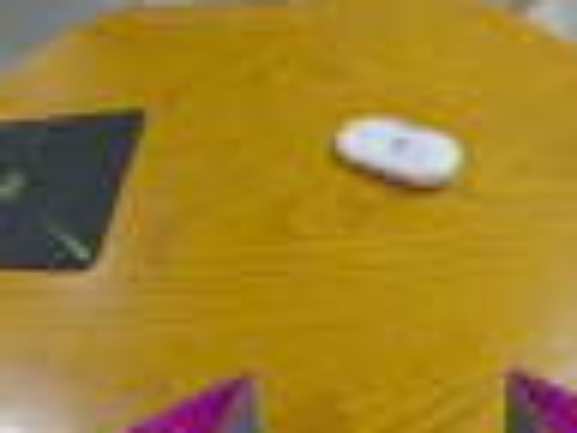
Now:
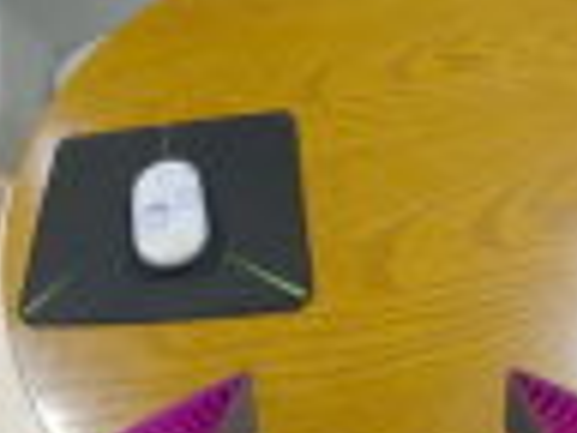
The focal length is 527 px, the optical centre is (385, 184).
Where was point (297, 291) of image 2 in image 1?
[84, 254]
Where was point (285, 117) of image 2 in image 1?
[139, 115]
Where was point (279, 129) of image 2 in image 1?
[130, 124]
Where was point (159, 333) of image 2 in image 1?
out of view
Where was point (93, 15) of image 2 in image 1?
hidden
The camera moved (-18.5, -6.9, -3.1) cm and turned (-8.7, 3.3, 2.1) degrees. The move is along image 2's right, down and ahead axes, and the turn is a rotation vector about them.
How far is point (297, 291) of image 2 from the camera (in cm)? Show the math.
In image 1: (84, 254)
Lens distortion: too large to triangulate
Depth by eye ≈ 37.7 cm
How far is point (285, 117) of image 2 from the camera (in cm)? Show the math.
In image 1: (139, 115)
Lens distortion: too large to triangulate
Depth by eye ≈ 48.4 cm
